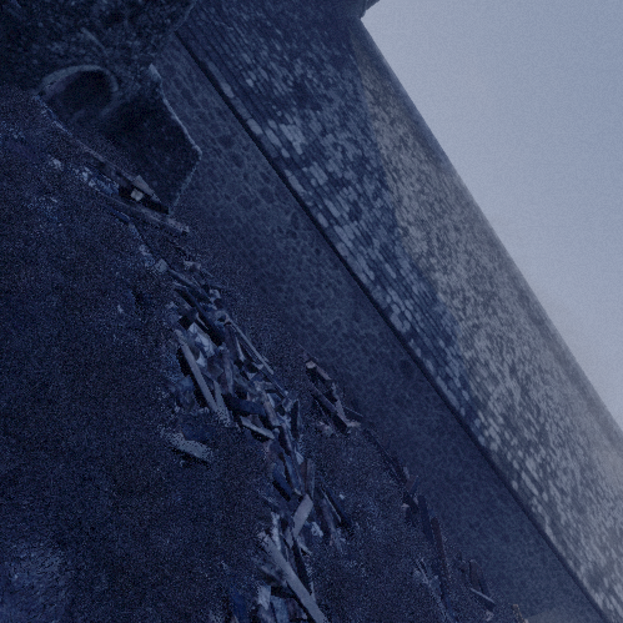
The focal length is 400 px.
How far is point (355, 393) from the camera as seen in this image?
12414mm

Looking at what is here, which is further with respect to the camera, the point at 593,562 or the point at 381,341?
the point at 593,562

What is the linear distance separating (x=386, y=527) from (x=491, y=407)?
262 inches

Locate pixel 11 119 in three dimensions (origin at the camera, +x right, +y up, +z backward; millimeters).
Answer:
(-4123, 2685, -5614)

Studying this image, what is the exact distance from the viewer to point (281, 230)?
36.9ft

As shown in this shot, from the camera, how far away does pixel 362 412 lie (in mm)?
12555

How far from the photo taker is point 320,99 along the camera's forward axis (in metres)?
12.5

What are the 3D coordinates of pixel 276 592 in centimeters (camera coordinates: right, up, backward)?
(-35, -296, -452)

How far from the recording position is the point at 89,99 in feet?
24.3

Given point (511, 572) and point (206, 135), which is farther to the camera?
point (511, 572)

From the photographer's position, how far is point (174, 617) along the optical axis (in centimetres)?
307

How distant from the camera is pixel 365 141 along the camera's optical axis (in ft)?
43.8

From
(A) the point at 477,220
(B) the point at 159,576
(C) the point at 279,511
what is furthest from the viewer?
(A) the point at 477,220

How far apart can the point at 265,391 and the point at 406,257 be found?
295 inches

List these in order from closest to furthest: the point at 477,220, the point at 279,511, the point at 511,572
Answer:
1. the point at 279,511
2. the point at 511,572
3. the point at 477,220

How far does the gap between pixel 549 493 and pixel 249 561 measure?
13986 millimetres

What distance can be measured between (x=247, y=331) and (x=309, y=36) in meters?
10.8

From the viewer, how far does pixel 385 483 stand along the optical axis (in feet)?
31.5

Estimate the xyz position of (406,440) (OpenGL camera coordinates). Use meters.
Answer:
(3.04, -4.00, -12.78)

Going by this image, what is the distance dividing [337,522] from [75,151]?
7386mm

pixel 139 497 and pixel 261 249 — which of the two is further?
pixel 261 249

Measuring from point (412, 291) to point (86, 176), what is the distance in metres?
9.27

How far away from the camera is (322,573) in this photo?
17.5 ft
